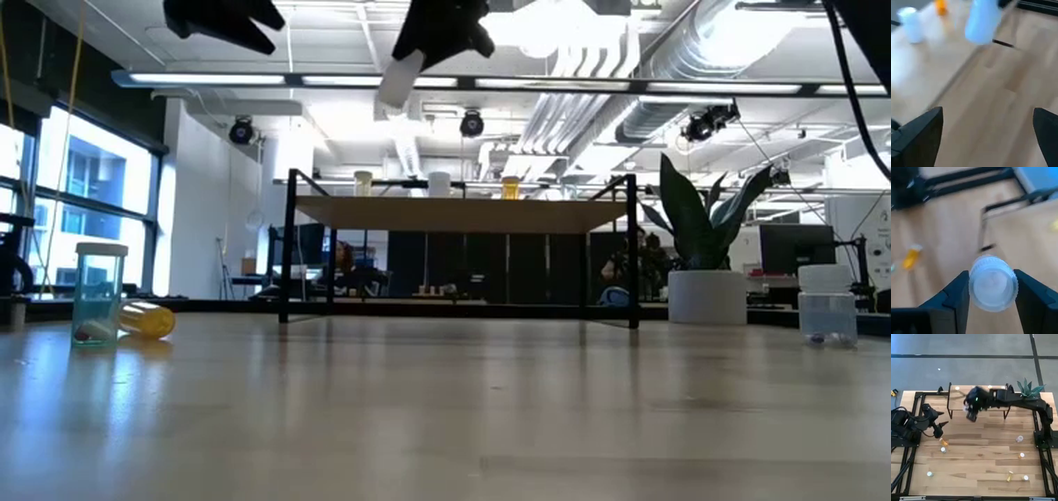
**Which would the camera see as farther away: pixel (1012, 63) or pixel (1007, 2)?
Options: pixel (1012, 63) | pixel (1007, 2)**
pixel (1012, 63)

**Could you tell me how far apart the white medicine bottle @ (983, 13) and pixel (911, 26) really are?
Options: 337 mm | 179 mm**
179 mm

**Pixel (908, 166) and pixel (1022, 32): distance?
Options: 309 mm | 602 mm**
602 mm

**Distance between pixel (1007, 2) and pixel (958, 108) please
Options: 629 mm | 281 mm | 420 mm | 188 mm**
281 mm

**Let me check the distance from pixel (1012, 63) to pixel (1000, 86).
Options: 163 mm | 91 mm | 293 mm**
91 mm

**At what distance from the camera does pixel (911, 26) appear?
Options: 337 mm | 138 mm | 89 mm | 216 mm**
337 mm

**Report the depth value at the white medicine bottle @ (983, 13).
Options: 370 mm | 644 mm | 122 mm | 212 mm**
212 mm

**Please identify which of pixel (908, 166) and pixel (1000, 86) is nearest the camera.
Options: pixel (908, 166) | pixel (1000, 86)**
pixel (908, 166)

